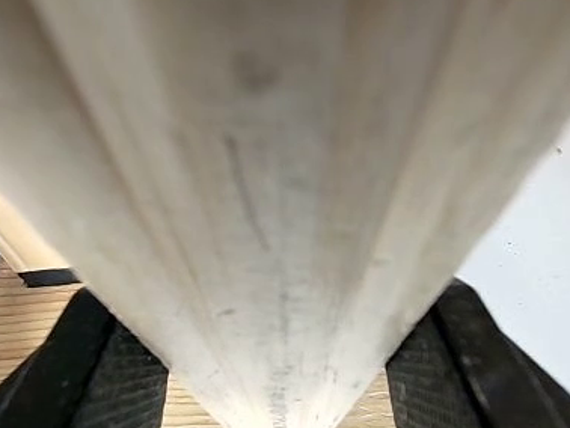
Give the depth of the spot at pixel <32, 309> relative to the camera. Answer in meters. About 0.222 meters
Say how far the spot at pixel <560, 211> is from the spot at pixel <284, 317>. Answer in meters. About 0.274 meters
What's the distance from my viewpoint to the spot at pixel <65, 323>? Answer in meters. About 0.064 meters
